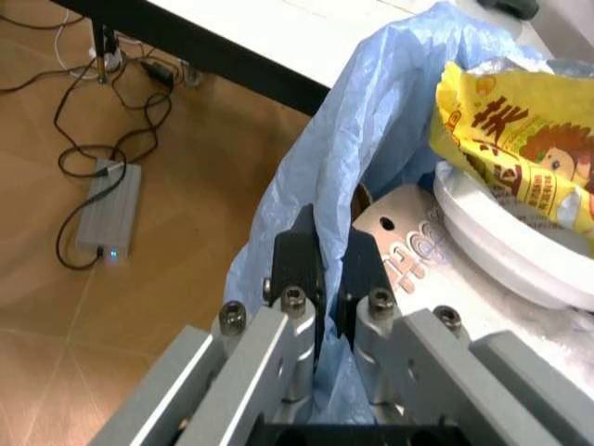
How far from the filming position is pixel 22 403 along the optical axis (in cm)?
69.1

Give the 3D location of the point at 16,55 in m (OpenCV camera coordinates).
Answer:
(-1.026, -0.466, 1.105)

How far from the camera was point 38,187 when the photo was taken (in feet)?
3.02

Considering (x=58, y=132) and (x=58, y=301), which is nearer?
(x=58, y=301)

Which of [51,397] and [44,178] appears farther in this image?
[44,178]

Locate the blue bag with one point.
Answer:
(371, 166)

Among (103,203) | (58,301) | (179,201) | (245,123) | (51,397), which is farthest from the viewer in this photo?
(245,123)

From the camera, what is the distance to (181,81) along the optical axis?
1355mm

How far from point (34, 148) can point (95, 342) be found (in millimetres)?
556

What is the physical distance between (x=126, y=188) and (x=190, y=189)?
21.4 centimetres

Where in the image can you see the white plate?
[501, 232]

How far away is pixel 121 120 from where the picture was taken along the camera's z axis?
3.746ft

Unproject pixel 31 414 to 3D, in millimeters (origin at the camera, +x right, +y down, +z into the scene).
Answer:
(-605, 328, 687)

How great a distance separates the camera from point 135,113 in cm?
118.3

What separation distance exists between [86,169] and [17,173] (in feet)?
0.58

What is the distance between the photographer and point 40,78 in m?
1.10

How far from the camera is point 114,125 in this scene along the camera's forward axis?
1.12 metres

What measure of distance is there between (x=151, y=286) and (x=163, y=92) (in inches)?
27.33

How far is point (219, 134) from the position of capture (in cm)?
129.6
